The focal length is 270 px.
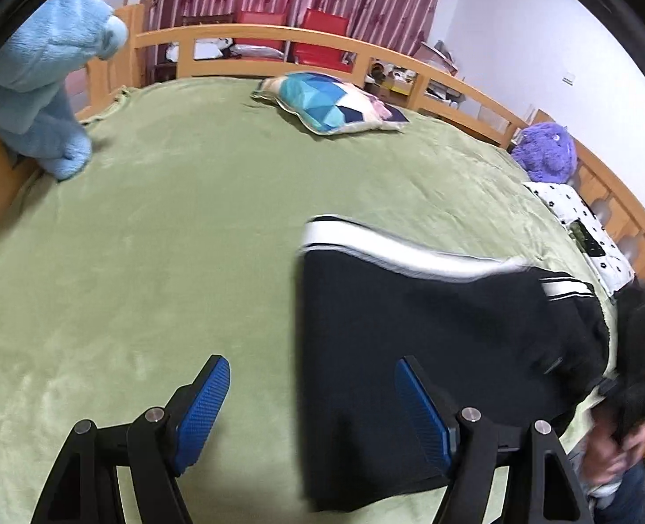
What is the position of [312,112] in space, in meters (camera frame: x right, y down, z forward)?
(-0.020, -0.340, 0.554)

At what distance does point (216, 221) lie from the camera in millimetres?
318

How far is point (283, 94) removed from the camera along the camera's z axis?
1.996ft

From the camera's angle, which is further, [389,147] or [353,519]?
[389,147]

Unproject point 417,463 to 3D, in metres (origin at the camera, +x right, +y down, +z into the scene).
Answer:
(0.067, 0.135, 0.141)

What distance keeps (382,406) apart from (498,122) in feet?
5.638

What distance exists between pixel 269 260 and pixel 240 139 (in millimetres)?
336

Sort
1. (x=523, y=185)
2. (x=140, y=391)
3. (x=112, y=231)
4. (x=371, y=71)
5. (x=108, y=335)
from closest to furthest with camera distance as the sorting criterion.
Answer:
(x=140, y=391), (x=108, y=335), (x=112, y=231), (x=523, y=185), (x=371, y=71)

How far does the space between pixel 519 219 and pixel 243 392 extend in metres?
0.763

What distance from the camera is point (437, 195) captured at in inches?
20.32

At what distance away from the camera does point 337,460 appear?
0.143 m

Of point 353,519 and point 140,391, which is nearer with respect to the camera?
point 353,519

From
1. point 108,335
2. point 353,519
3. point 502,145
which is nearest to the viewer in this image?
point 353,519

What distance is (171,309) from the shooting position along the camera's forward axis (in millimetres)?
223

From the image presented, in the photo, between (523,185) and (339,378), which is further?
(523,185)

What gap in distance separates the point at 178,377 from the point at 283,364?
0.294 ft

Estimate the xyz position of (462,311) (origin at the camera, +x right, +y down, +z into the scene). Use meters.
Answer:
(0.142, 0.047, 0.247)

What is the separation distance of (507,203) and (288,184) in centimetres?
64.1

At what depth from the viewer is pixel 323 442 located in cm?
15.4

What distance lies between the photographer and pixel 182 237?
0.288 metres

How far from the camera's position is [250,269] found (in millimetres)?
278

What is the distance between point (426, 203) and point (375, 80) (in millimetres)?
1694

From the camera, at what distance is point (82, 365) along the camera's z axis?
0.158 metres
